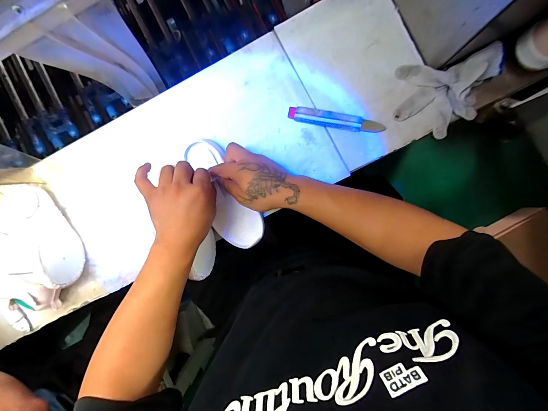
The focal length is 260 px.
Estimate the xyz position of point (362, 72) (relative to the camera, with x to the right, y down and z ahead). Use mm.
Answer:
(156, -235, 459)

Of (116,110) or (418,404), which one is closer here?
(418,404)

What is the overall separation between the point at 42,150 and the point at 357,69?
668 mm

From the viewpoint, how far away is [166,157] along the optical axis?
19.65 inches

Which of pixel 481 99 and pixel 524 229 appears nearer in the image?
pixel 481 99

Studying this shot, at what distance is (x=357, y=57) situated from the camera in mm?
456

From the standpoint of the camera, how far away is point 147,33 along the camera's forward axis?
533 millimetres

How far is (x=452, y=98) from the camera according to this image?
0.434m

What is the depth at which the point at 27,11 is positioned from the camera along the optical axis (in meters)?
0.276

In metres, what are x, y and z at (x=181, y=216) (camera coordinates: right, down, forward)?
(-0.129, 0.016, 0.362)

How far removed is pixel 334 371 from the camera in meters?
0.227

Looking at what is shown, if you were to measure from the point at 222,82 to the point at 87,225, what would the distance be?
1.258ft

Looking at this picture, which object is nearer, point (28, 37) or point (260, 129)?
point (28, 37)

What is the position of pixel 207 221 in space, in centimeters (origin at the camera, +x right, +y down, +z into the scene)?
(-10.0, 2.4, 38.7)

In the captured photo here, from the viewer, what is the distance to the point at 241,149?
0.421m

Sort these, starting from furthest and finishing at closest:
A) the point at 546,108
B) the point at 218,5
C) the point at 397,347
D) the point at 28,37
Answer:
the point at 546,108, the point at 218,5, the point at 28,37, the point at 397,347

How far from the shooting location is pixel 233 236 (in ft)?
1.525

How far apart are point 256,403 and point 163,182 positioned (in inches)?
11.65

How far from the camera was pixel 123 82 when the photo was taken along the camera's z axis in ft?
1.501

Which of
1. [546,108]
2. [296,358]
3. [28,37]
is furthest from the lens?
[546,108]

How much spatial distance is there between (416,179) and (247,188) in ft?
3.776

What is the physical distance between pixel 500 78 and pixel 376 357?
51.2 cm

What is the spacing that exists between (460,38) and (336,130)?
0.205m
